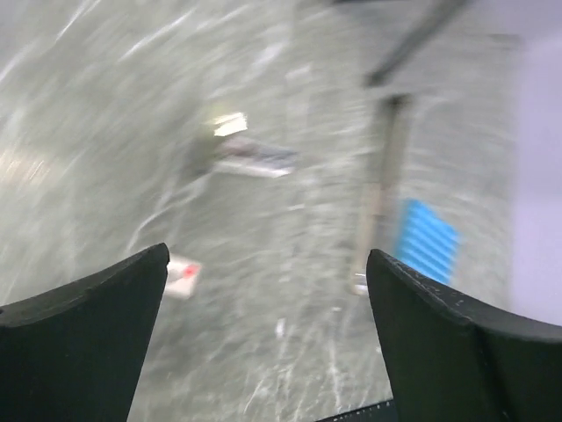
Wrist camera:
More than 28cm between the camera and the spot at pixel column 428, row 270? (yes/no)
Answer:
Yes
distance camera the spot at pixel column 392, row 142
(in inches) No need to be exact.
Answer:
Approximately 20in
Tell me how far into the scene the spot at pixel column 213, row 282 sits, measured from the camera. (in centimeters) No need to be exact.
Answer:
Approximately 34cm
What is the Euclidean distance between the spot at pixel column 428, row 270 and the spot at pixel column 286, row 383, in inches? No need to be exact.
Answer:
Approximately 11in
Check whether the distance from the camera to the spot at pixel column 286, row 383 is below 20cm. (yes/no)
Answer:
No
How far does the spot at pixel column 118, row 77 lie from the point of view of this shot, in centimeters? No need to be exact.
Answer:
Approximately 30cm
